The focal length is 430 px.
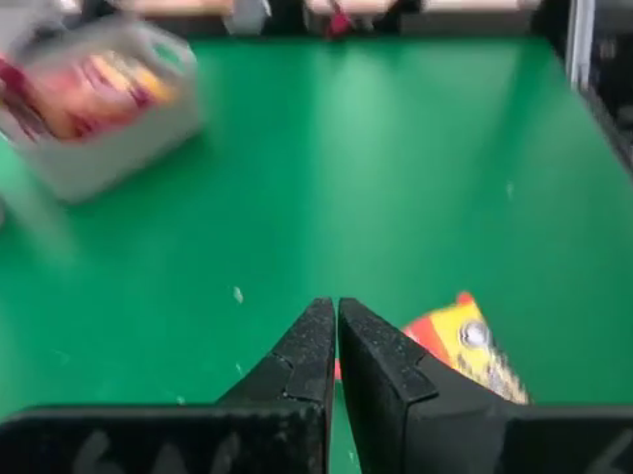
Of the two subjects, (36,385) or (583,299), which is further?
(583,299)

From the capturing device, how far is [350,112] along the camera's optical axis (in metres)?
0.501

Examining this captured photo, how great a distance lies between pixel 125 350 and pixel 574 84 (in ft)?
1.875

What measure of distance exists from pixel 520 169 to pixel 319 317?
16.18 inches

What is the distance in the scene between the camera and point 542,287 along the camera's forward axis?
1.145 ft

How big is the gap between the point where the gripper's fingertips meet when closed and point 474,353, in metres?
0.203

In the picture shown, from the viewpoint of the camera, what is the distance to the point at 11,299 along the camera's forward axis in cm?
34.4

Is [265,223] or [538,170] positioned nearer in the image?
[265,223]

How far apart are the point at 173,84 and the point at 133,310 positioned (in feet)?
0.806

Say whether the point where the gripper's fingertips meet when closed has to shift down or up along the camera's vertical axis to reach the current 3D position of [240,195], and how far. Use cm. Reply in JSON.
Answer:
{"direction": "up", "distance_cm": 6.1}

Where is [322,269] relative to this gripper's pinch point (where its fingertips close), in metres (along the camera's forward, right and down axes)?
(0.252, 0.000, 0.007)

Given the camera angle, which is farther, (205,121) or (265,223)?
(205,121)

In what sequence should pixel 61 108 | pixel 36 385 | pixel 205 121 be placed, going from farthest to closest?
pixel 205 121, pixel 61 108, pixel 36 385

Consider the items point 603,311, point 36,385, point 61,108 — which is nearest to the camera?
point 36,385

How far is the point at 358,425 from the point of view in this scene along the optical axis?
84 mm

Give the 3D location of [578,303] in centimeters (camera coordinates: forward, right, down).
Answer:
(33.9, 20.3, 5.2)

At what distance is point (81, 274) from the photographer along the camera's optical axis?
1.182 feet

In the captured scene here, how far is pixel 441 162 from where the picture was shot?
1.459 feet

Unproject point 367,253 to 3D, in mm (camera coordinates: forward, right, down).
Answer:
(371, 43, 14)

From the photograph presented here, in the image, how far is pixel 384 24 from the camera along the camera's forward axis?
612 millimetres

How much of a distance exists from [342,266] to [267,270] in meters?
0.064

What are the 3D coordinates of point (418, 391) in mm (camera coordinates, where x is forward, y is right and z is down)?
(61, 15, 22)

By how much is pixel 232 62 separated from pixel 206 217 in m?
0.282

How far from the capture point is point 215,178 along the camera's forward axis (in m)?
0.434

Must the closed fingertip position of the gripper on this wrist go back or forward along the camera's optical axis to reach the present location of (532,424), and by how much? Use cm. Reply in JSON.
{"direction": "back", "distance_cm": 7.4}

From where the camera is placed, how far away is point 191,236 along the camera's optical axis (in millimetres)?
386

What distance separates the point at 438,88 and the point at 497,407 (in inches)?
21.43
